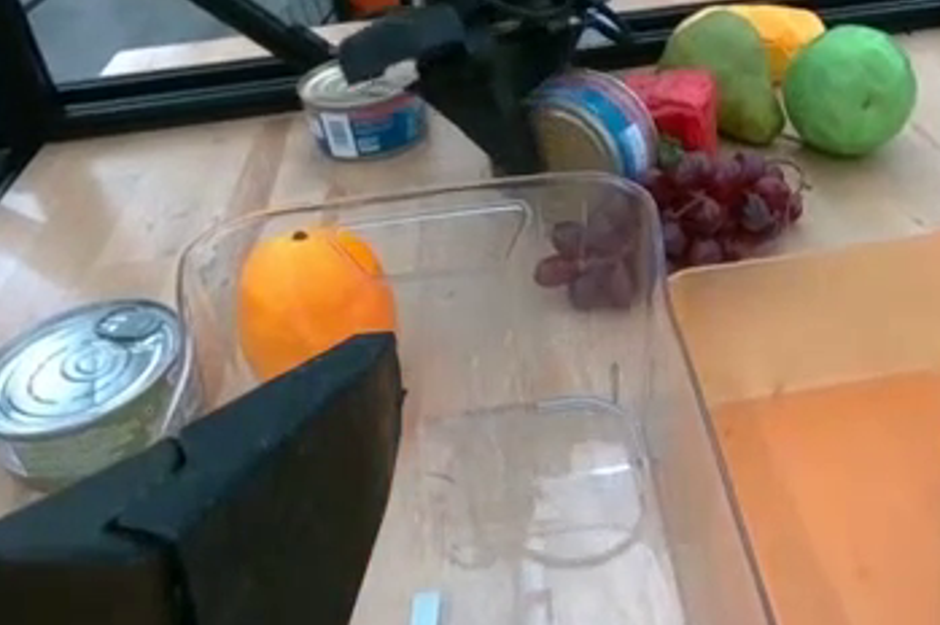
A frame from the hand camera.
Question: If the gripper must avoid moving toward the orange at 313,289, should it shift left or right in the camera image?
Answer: right

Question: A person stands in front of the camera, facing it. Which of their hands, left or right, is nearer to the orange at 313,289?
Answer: right

